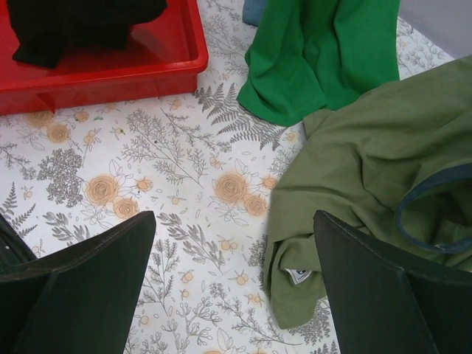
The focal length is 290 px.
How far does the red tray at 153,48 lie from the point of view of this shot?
Looking through the camera, the red tray at 153,48 is about 45.5 centimetres away.
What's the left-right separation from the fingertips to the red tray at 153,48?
With respect to the gripper tips, the lateral displacement of the red tray at 153,48 is 13.2 centimetres to the left.
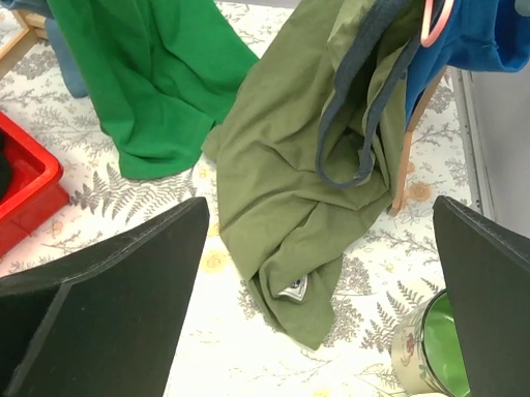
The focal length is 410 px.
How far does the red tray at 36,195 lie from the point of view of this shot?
Looking through the camera, the red tray at 36,195 is about 42.2 centimetres away.
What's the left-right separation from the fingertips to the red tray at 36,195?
With respect to the gripper tips, the lateral displacement of the red tray at 36,195 is 30.0 centimetres to the left.
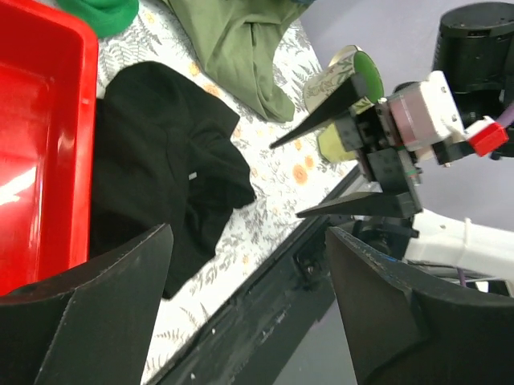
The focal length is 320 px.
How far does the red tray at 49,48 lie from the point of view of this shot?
Looking through the camera, the red tray at 49,48 is about 26.9 centimetres away.
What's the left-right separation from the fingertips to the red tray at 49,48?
With respect to the gripper tips, the lateral displacement of the red tray at 49,48 is 17.4 centimetres to the left.
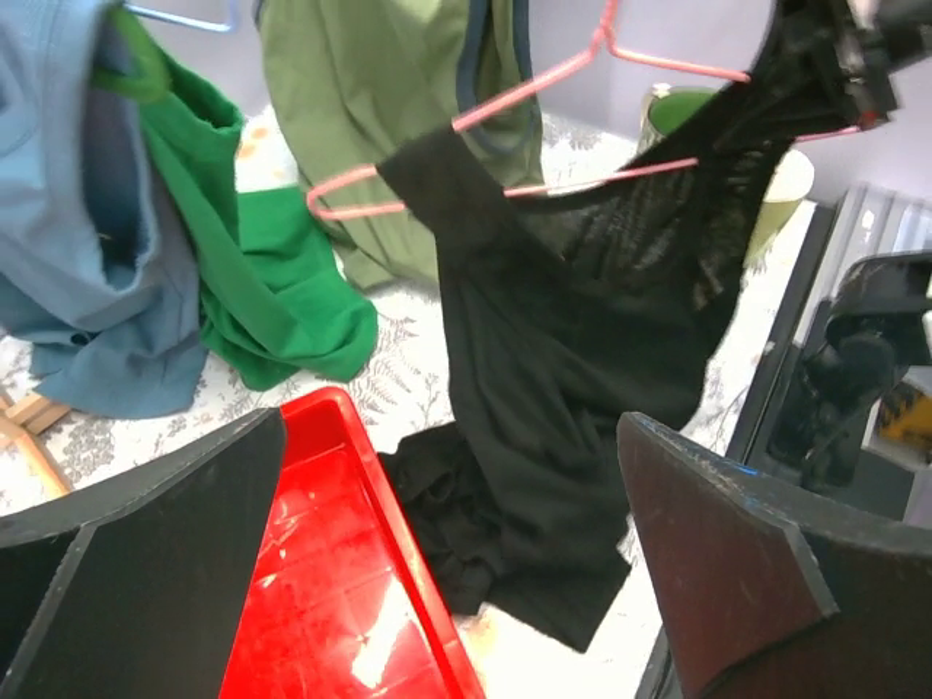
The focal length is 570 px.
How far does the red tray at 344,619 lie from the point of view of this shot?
Looking through the camera, the red tray at 344,619 is about 44.5 centimetres away.
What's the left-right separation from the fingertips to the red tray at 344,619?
With respect to the gripper tips, the lateral displacement of the red tray at 344,619 is 8.5 centimetres to the left.
